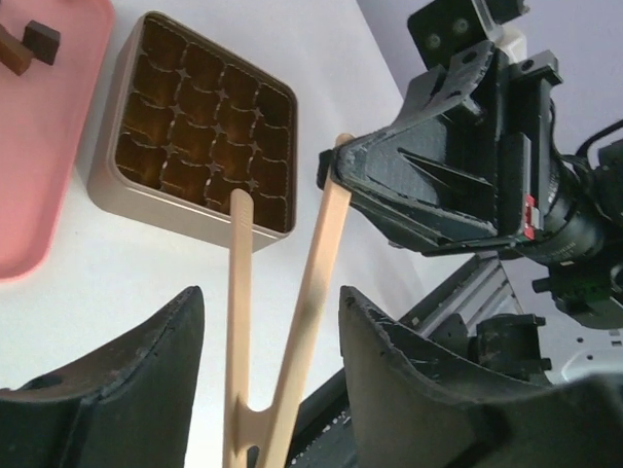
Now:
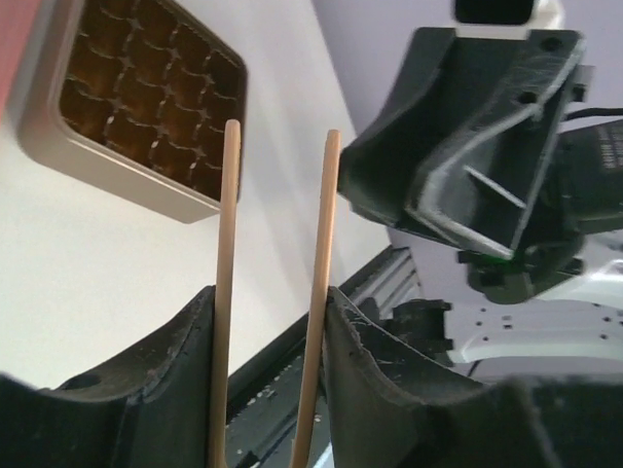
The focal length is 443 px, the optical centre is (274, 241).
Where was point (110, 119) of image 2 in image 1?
[164, 164]
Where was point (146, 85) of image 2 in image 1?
[198, 128]
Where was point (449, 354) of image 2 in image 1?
[547, 374]
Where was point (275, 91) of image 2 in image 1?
[331, 112]
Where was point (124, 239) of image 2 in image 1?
[188, 273]
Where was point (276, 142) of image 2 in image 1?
hidden
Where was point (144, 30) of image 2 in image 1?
[192, 77]
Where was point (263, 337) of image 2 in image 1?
[336, 362]
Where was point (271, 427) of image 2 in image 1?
[351, 455]
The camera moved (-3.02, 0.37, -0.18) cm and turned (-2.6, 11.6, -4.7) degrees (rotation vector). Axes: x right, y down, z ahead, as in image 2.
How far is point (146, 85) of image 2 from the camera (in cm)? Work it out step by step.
Match in image 1: (198, 128)
Lens distortion: small
Corrected for the turn = (198, 128) rotated by (2.6, -11.6, 4.7) degrees = (111, 89)
Parallax in x = 111 − 146 = -35 px
Pixels from centre = 111 − 274 = -163 px
Depth = (focal length × move right − pixels from centre × move ahead) / parallax = (443 × (-3.02) − (-163) × (-0.18)) / (-35) = (-1337.86 − 29.34) / (-35) = -1367.2 / (-35) = 39.1 cm
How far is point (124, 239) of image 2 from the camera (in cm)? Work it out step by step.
Match in image 1: (188, 273)
Lens distortion: small
Corrected for the turn = (188, 273) rotated by (2.6, -11.6, 4.7) degrees = (88, 243)
Parallax in x = 88 − 124 = -36 px
Pixels from centre = 88 − 274 = -186 px
Depth = (focal length × move right − pixels from centre × move ahead) / parallax = (443 × (-3.02) − (-186) × (-0.18)) / (-36) = (-1337.86 − 33.48) / (-36) = -1371.34 / (-36) = 38.1 cm
